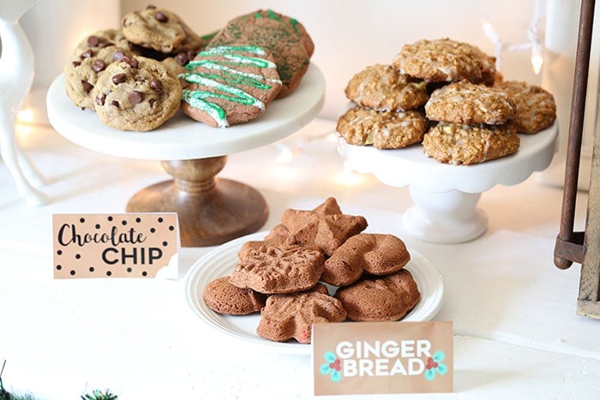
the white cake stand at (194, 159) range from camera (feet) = 4
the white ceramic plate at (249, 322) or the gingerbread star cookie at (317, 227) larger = white ceramic plate
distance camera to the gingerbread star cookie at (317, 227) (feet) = 4
